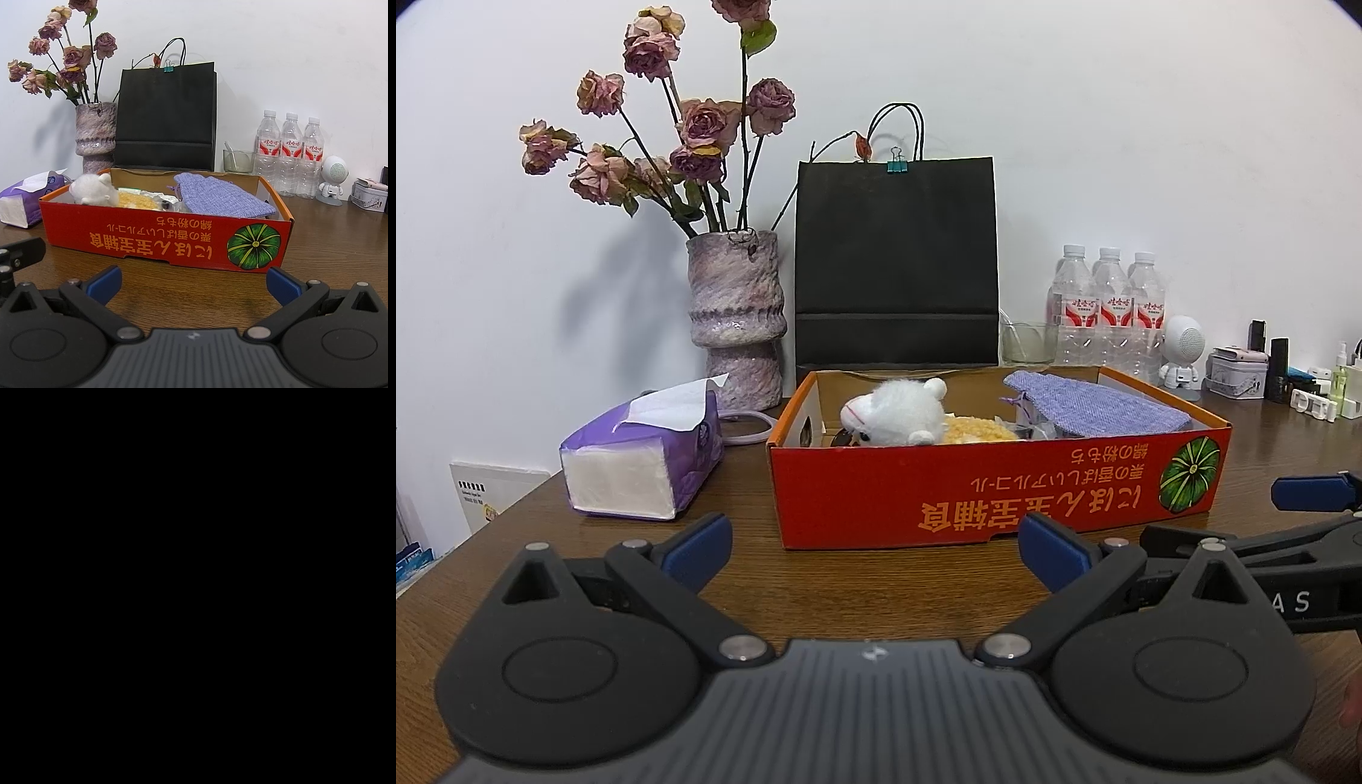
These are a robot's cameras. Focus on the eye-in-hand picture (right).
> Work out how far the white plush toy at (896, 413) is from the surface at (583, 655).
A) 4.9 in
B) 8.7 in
B) 8.7 in
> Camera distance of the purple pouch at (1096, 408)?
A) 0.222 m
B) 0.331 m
B) 0.331 m
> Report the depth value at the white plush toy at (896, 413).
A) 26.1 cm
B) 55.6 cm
A) 26.1 cm
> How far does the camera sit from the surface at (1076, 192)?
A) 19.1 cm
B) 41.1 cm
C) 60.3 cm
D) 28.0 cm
C) 60.3 cm
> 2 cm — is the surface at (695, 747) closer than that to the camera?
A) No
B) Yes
A) No
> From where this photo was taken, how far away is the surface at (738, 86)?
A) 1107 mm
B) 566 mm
B) 566 mm
